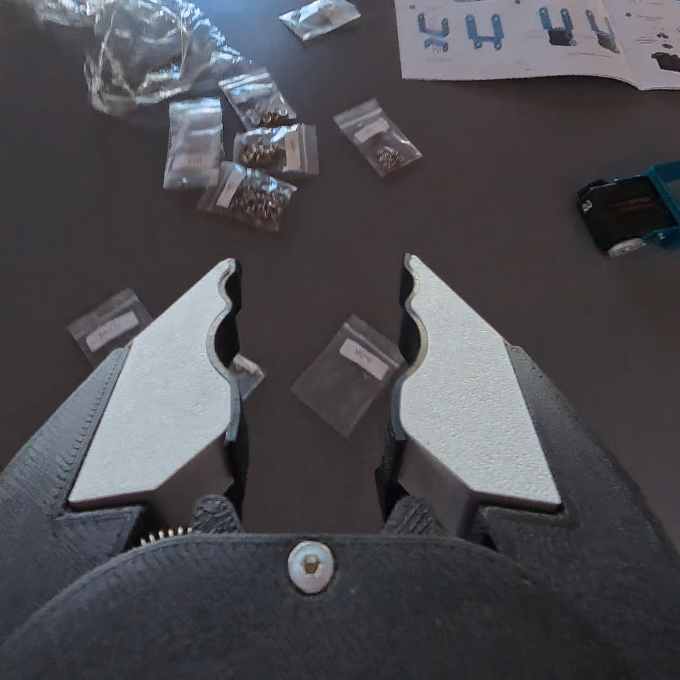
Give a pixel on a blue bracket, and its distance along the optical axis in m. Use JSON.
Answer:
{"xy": [675, 206], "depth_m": 0.261}

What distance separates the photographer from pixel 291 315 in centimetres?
24.1

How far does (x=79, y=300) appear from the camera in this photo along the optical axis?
230 millimetres

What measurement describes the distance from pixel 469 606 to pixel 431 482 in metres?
0.021

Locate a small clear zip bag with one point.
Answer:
(344, 376)

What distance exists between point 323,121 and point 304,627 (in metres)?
0.314

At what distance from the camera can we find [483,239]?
269mm

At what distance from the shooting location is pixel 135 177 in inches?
10.14

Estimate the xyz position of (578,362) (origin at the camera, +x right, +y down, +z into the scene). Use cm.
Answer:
(14.5, 1.1, 25.0)

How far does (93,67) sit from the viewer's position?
277 millimetres

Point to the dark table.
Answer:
(512, 333)

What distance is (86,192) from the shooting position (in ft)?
0.822

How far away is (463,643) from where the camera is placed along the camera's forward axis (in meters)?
0.049

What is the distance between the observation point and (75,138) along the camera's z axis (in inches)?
10.31

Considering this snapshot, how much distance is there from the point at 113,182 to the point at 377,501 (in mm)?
265

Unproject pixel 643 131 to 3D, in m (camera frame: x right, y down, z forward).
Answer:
(0.247, -0.173, 0.311)
